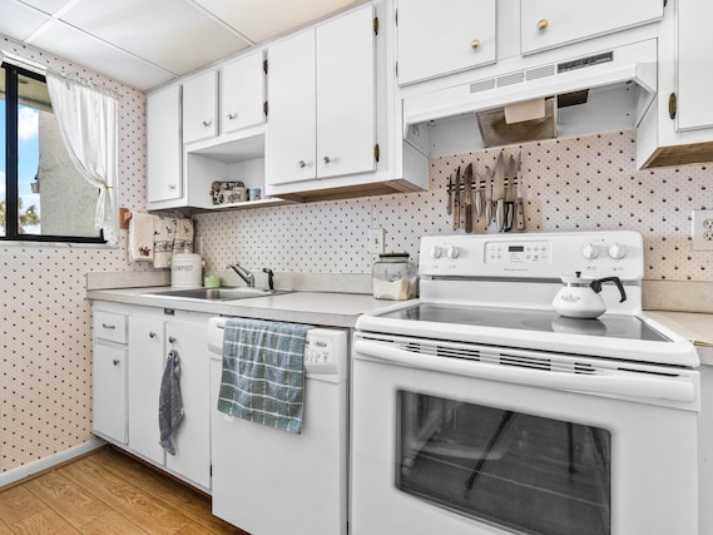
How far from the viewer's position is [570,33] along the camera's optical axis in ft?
4.02

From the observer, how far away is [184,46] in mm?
2037

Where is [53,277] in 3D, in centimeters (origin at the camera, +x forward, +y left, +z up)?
(211, 172, -6)

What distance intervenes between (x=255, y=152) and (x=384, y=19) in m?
1.10

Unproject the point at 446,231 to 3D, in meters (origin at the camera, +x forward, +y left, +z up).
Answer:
(1.81, -0.43, 0.17)

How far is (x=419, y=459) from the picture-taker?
1.12 meters

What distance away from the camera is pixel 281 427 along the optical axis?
133 cm

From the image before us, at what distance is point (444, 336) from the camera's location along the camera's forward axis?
3.39 ft

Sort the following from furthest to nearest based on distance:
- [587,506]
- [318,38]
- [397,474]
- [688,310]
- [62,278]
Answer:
[62,278] → [318,38] → [688,310] → [397,474] → [587,506]

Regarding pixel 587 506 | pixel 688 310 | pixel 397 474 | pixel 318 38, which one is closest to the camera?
pixel 587 506

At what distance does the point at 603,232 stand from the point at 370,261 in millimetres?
1047

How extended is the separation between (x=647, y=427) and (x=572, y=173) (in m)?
1.08

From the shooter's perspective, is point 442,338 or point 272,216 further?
point 272,216

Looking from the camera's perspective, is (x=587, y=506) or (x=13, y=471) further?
(x=13, y=471)

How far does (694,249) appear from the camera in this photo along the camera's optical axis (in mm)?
1373

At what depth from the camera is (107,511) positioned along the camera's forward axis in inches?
66.8

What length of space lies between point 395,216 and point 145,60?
5.63 feet

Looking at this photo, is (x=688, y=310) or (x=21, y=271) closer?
(x=688, y=310)

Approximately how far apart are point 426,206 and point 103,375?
6.83 feet

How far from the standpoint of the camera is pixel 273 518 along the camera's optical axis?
1.39 meters

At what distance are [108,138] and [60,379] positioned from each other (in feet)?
4.79

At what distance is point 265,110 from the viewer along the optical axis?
6.42 ft

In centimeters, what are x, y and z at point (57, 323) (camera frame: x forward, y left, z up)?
(214, 171, -32)
